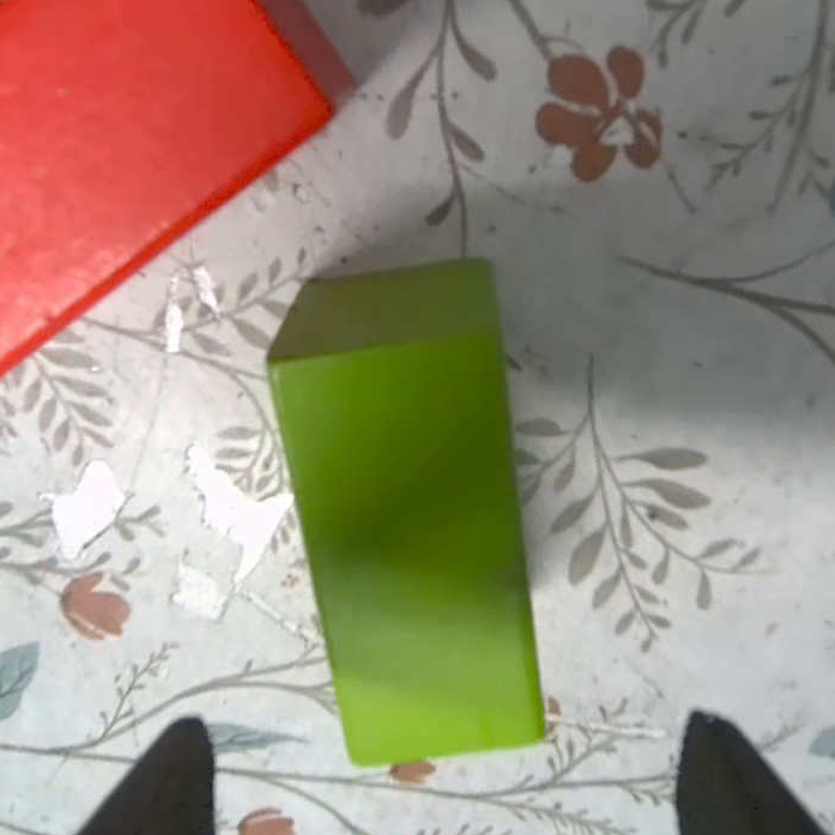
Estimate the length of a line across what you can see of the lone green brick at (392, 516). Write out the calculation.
Real size ≈ 2.8 cm
Endpoints: (301, 529), (518, 500)
Apparent size = √((518 − 301)² + (529 − 500)²) = 219 px
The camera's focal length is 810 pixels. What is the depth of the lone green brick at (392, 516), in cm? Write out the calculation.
Distance = focal length × real size ÷ apparent size = 810 × 2.8 ÷ 219 = 10.4 cm
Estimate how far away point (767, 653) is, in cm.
14.9
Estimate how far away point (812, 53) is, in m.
0.116
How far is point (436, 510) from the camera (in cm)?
10.3
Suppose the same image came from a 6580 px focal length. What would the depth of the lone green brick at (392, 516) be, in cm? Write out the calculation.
Distance = focal length × real size ÷ apparent size = 6580 × 2.8 ÷ 219 = 84.1 cm
